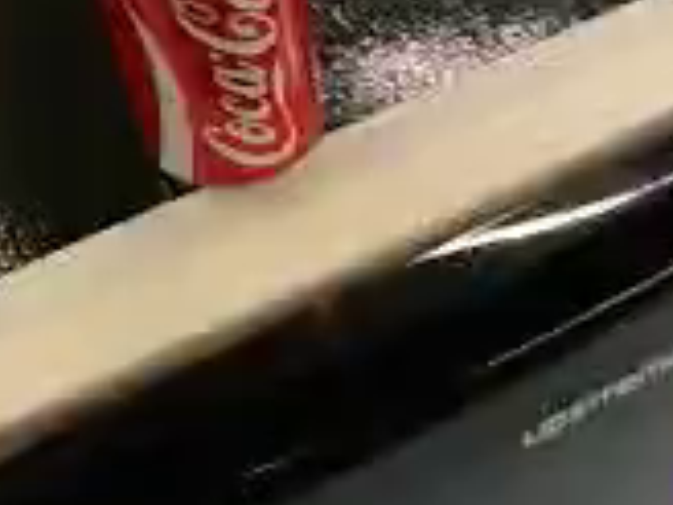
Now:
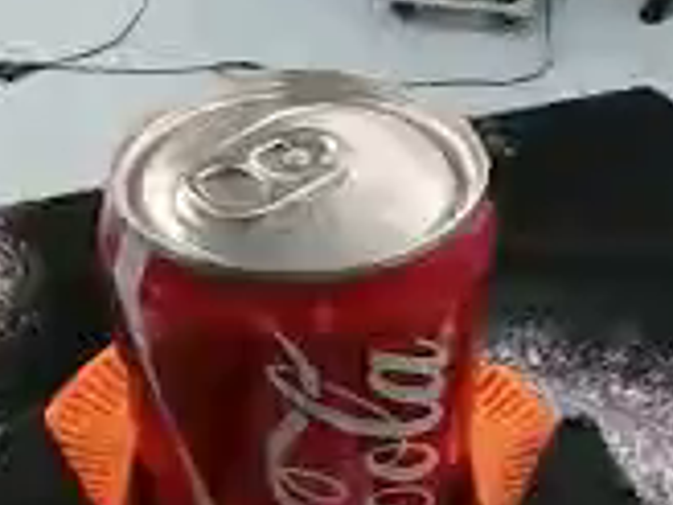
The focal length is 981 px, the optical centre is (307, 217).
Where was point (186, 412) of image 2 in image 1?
moved
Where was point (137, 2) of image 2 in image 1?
out of view
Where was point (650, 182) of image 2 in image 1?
out of view
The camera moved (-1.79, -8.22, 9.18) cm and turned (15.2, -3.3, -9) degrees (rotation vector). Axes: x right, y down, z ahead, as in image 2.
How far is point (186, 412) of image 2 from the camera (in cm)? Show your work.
Same point in image 1: it moved, so can't triangulate
Estimated depth ~ 14.1 cm
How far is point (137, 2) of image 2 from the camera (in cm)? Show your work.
Same point in image 1: out of view, so can't triangulate
Estimated depth ~ 313.8 cm
